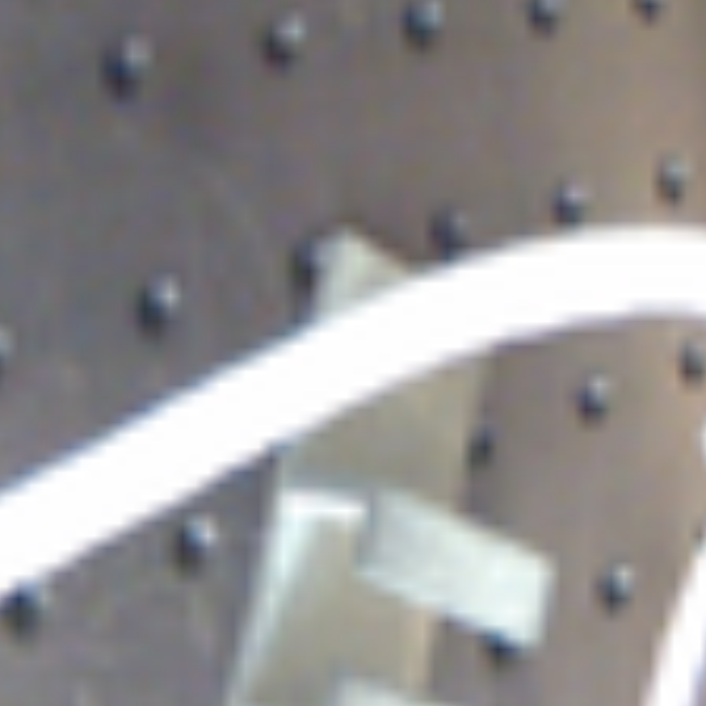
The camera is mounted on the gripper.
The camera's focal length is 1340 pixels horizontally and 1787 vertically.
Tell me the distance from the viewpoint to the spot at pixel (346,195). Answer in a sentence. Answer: It's 19.8 centimeters away.
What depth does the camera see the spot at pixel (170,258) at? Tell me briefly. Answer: Roughly 18.3 centimeters.
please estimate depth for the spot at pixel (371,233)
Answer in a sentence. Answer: That's 20.0 centimeters.
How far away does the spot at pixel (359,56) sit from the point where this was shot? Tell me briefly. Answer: Somewhere near 20.0 centimeters.
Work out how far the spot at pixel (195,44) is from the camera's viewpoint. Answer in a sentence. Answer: It's about 18.6 centimeters away.
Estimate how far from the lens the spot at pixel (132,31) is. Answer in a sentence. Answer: It's 18.1 centimeters away.
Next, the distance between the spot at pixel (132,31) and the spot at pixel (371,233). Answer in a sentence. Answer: It's about 4.3 centimeters.
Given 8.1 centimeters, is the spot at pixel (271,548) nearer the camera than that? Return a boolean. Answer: false
